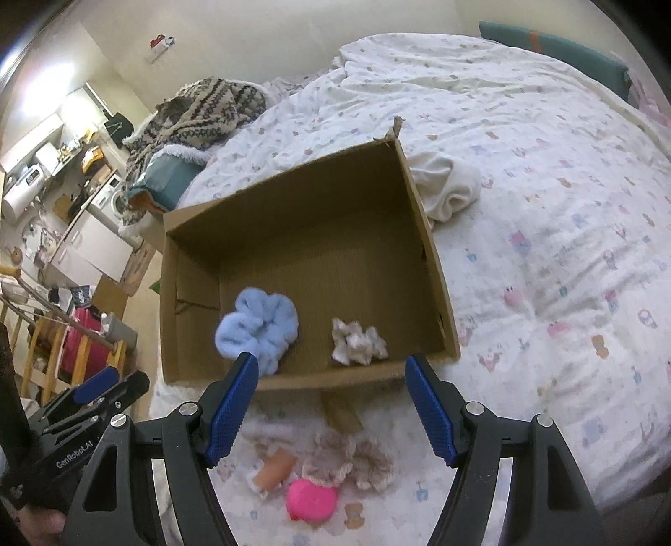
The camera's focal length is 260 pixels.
closest between point (275, 387) and point (258, 355): point (275, 387)
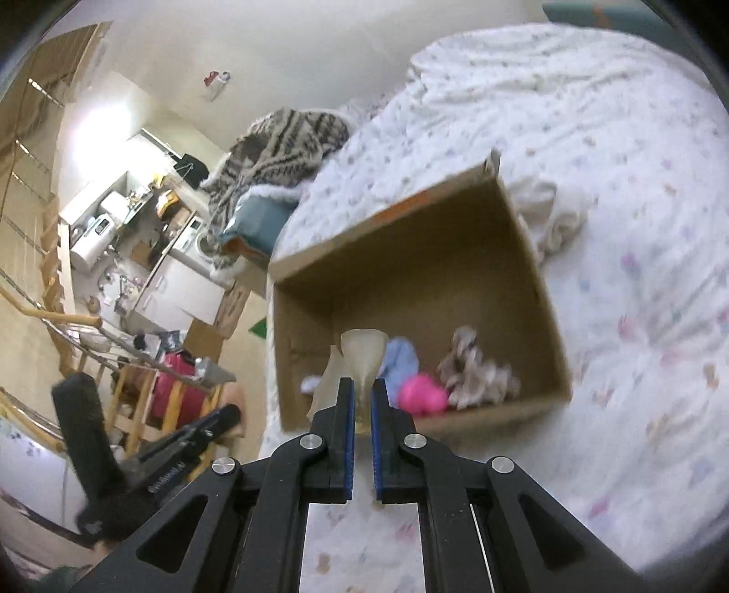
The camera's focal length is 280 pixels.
closest between point (428, 464) and point (405, 245): point (428, 464)
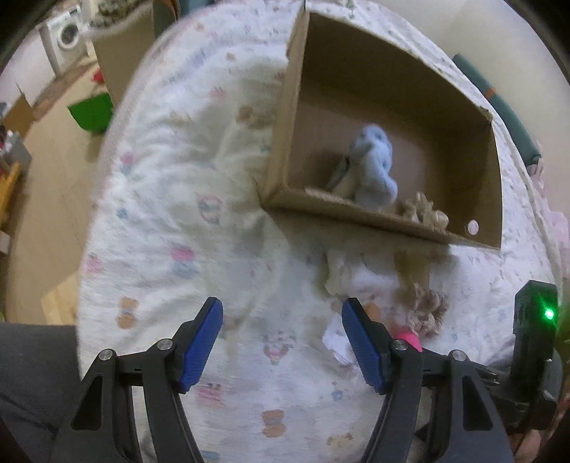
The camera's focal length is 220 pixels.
closest between point (193, 307) and point (144, 82): point (193, 307)
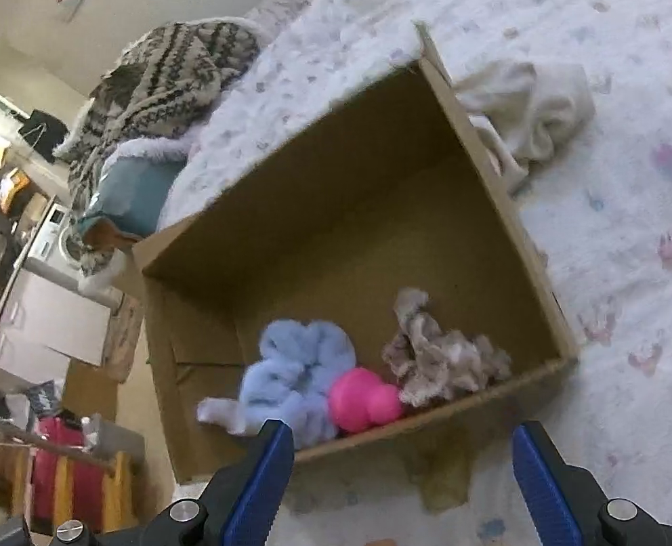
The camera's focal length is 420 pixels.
closest between point (422, 417) and point (318, 80): point (422, 417)
